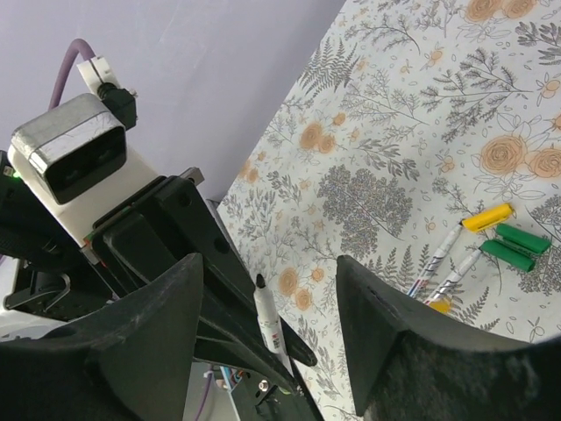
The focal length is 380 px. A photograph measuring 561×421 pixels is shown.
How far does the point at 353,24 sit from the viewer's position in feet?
1.89

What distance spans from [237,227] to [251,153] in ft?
0.57

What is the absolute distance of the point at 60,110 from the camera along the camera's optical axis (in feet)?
0.54

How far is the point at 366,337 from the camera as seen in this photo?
99mm

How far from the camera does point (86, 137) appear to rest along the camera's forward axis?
0.16 metres

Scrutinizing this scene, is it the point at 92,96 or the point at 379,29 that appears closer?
the point at 92,96

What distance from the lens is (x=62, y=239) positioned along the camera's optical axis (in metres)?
0.25

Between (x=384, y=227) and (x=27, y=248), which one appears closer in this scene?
(x=27, y=248)

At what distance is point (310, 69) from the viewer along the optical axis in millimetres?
630

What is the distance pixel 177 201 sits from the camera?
0.664 feet

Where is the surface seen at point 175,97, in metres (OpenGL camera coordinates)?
(-0.175, 0.188, -0.633)

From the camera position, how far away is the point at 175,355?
0.339ft

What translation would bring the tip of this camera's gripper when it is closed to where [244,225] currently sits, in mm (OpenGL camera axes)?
(-58, -7, -502)

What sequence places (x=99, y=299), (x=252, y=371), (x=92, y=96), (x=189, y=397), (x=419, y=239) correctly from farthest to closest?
(x=189, y=397), (x=419, y=239), (x=99, y=299), (x=252, y=371), (x=92, y=96)

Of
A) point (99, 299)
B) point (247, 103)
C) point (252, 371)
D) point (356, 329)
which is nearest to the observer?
point (356, 329)

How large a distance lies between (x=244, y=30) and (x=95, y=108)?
0.51 meters

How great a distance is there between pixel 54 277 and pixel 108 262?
0.12 metres

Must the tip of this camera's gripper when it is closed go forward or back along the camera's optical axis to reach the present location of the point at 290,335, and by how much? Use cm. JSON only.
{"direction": "forward", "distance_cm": 4.8}

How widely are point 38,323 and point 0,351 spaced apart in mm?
341

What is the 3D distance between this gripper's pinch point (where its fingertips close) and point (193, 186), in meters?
0.08

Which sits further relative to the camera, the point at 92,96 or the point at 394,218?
the point at 394,218

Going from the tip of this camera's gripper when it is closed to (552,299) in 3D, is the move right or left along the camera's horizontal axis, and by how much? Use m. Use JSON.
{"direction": "right", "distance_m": 0.220}

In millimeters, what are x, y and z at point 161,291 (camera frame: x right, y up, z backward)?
(-31, -21, -99)

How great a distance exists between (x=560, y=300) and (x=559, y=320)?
0.02 meters

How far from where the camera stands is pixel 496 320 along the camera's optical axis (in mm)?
329

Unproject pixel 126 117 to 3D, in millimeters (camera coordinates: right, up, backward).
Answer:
(-77, 46, -188)

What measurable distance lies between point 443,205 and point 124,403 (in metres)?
0.38
